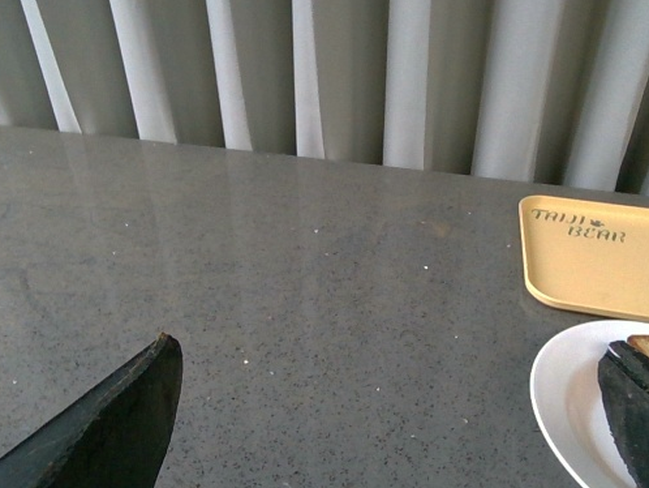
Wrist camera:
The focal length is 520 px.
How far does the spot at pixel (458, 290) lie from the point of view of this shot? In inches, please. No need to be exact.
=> 20
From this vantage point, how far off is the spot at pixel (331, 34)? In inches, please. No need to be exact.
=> 26
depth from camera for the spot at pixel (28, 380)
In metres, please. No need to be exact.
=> 0.42
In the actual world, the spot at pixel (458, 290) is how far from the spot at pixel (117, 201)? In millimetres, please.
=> 450
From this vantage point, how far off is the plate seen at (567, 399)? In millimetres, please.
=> 369
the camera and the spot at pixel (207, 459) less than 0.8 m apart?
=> Yep.
